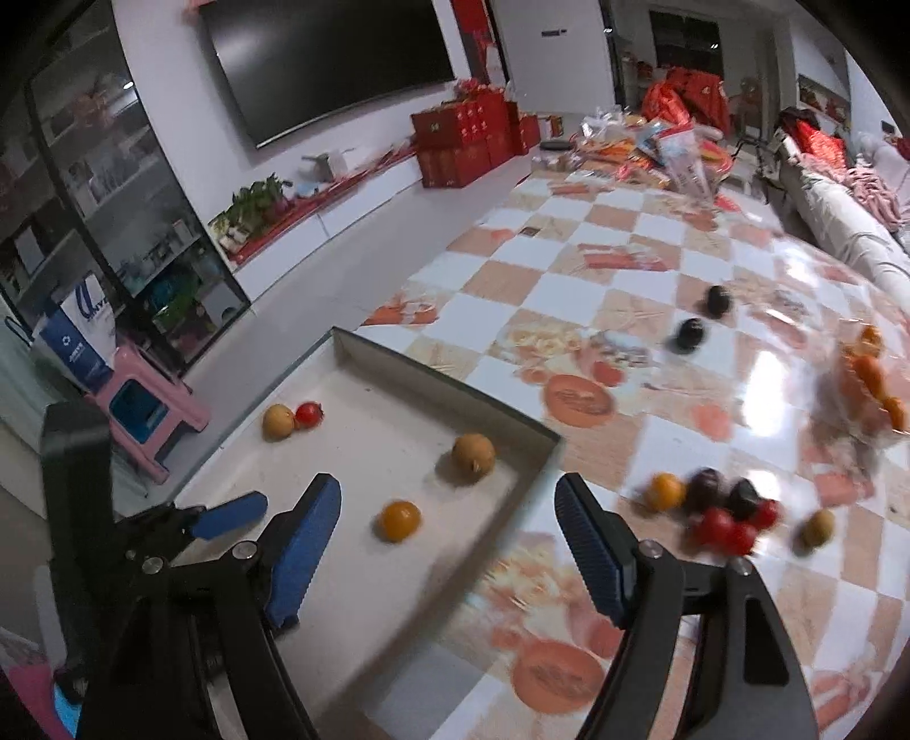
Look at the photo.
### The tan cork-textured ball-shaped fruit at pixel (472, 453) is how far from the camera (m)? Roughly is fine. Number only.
0.20

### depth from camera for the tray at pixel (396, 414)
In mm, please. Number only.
249

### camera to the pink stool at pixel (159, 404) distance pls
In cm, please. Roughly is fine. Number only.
103

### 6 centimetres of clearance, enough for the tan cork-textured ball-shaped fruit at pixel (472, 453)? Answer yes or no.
yes

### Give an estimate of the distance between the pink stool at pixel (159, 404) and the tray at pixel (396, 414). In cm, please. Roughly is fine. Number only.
134

